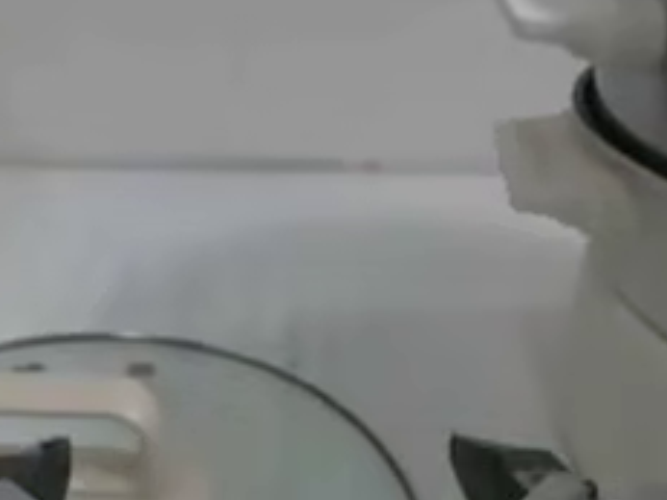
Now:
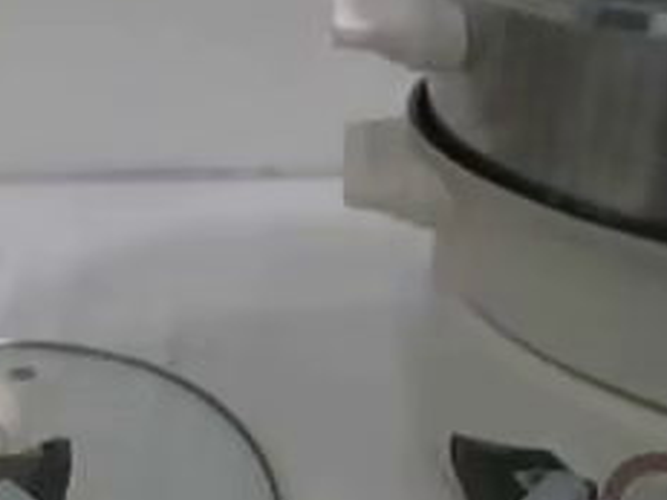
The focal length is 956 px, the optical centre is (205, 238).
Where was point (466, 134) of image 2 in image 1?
[646, 133]
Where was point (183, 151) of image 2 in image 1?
[285, 140]
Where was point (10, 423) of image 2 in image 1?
[148, 424]
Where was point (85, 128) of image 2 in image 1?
[186, 114]
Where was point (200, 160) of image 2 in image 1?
[303, 150]
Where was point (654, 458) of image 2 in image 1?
out of view
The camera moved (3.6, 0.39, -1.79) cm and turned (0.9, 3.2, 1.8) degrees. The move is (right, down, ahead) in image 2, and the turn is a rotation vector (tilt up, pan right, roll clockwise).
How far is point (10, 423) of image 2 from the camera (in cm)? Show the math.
Match in image 1: (148, 424)
Lens distortion: small
With the camera's turn undone = (148, 424) rotated by (-0.9, -3.2, -1.8) degrees = (100, 443)
Disparity in x = 100 - 10 = 90 px
Pixels from centre = 100 - 205 = -105 px
Depth = (focal length * move right - pixels from centre * move ahead) / disparity = (956 * 3.6 - (-105) * (-1.79)) / 90 = (3441.6 - 187.95) / 90 = 3253.65 / 90 = 36.2 cm
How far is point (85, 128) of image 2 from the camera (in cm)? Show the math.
Match in image 1: (186, 114)
Lens distortion: small
With the camera's turn undone = (186, 114) rotated by (-0.9, -3.2, -1.8) degrees = (129, 130)
Disparity in x = 129 - 85 = 44 px
Pixels from centre = 129 - 205 = -76 px
Depth = (focal length * move right - pixels from centre * move ahead) / disparity = (956 * 3.6 - (-76) * (-1.79)) / 44 = (3441.6 - 136.04) / 44 = 3305.56 / 44 = 75.1 cm
